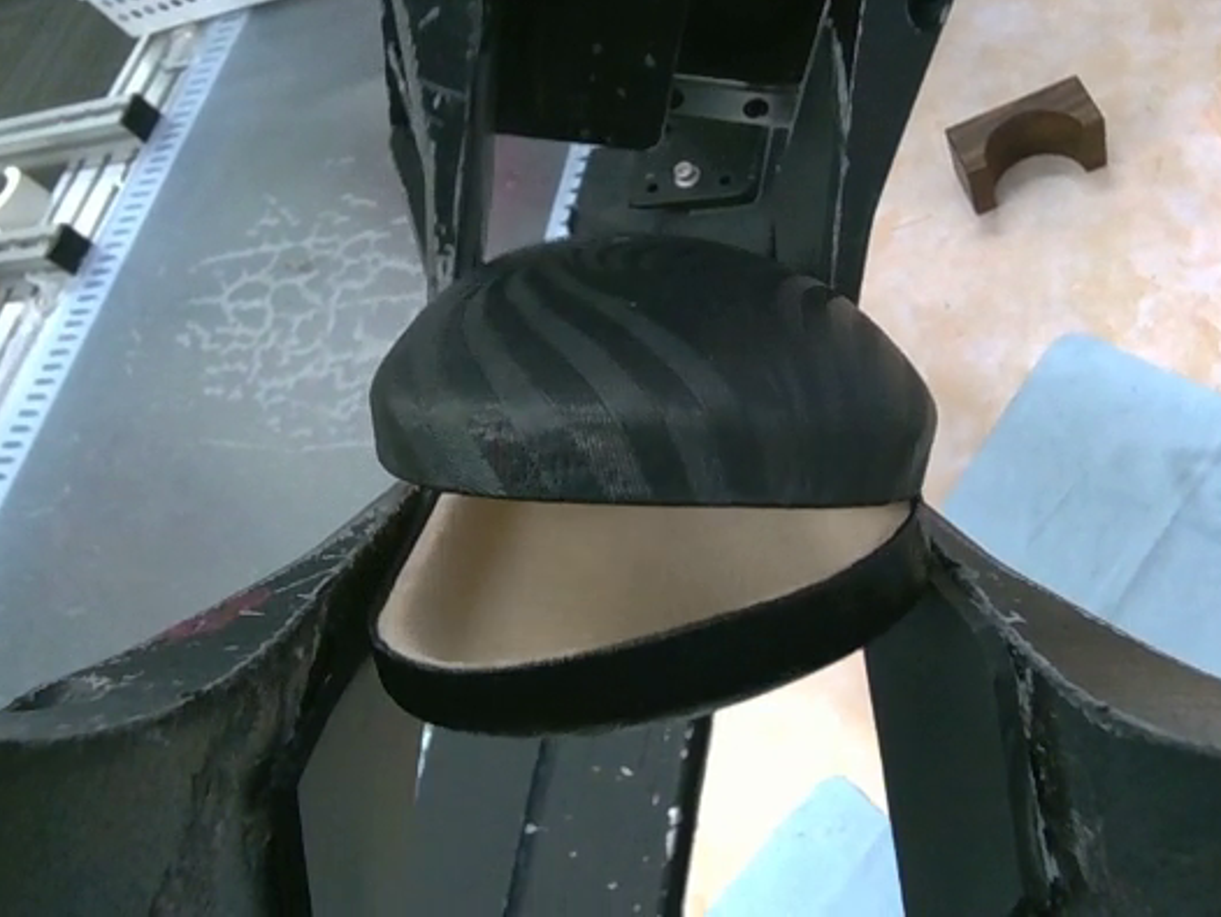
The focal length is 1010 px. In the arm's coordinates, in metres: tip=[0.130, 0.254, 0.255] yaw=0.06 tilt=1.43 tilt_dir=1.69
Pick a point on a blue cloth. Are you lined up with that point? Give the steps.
Blue cloth: pixel (1201, 521)
Going straight down, the gripper lands at: (658, 505)
Error right in the image ≈ 0.112 m
Error up in the image ≈ 0.078 m
Image right, in the arm's axes = (cos(yaw), sin(yaw)) = (cos(0.06), sin(0.06)) = (0.998, 0.060)
Image up, in the arm's axes = (-sin(yaw), cos(yaw)) = (-0.060, 0.998)
Move = error right × image right + error up × image up = 0.112 × (0.998, 0.060) + 0.078 × (-0.060, 0.998) = (0.107, 0.085) m
New position = tip + move = (0.130, 0.254) + (0.107, 0.085) = (0.237, 0.339) m
Distance to move = √(0.107² + 0.085²) = 0.137 m
Lined up (within 0.02 m)? 0.137 ≥ 0.02, so no
